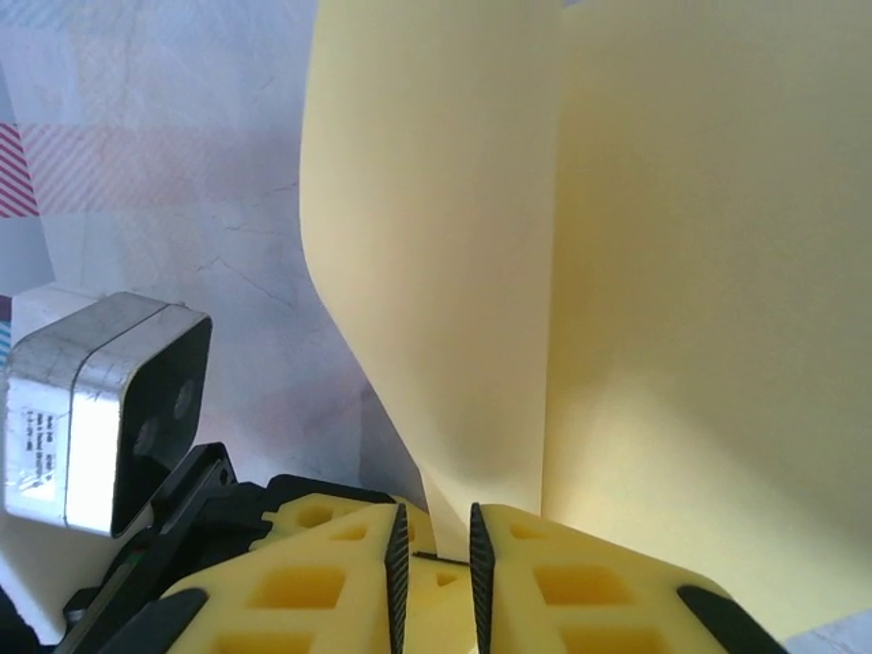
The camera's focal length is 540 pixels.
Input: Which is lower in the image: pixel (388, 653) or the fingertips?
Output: pixel (388, 653)
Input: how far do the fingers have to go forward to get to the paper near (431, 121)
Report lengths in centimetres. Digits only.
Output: 4.8
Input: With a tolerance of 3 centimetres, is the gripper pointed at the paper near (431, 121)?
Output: no
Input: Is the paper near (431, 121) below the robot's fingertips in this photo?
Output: no
